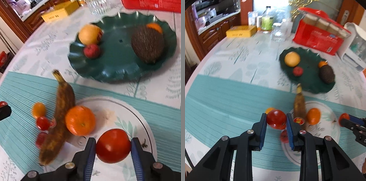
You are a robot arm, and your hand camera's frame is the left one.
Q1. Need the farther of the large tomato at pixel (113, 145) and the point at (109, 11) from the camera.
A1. The point at (109, 11).

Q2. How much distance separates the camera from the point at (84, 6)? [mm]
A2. About 529 mm.

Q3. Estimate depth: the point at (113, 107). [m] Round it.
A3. About 0.21 m.

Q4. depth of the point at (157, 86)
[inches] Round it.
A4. About 8 in.

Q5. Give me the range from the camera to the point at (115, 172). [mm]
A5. About 156 mm.

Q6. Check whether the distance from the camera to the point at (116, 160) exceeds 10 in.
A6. No.

